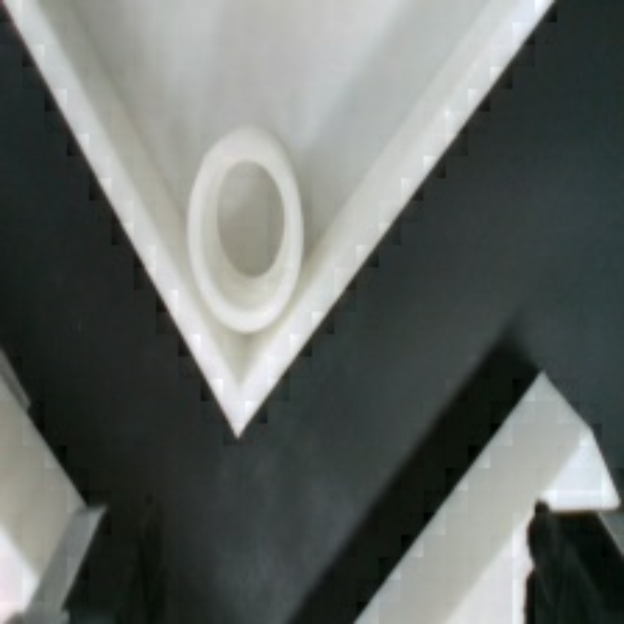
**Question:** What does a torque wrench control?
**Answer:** How tightly a bolt is turned

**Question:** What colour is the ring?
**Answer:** White

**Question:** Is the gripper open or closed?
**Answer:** Open

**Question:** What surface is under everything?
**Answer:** It is a plain, dark grey or black surface.

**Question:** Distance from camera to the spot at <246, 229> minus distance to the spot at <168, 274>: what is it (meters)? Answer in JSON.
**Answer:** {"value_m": 0.027}

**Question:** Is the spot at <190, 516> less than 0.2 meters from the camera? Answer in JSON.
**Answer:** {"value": true}

